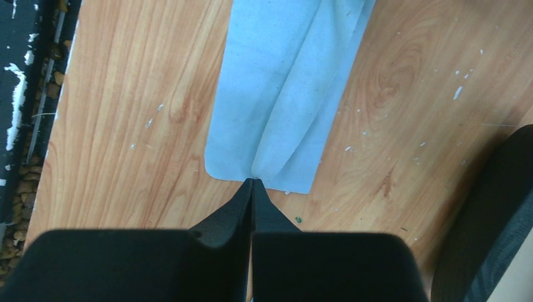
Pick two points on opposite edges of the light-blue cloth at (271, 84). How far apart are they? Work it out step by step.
Actual size ≈ 7.0 cm
Opposite edges: (220, 75), (340, 97)
Size in the image = sqrt((340 - 220)^2 + (97 - 75)^2) = 122 px
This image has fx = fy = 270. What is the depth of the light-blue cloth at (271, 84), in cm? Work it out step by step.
Depth = focal length * actual size / size in the image = 270 * 7.0 / 122 = 15.5 cm
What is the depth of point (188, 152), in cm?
15.7
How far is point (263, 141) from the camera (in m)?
0.158
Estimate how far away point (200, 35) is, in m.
0.136
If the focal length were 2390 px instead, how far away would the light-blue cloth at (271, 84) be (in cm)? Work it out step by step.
Depth = focal length * actual size / size in the image = 2390 * 7.0 / 122 = 137.1 cm
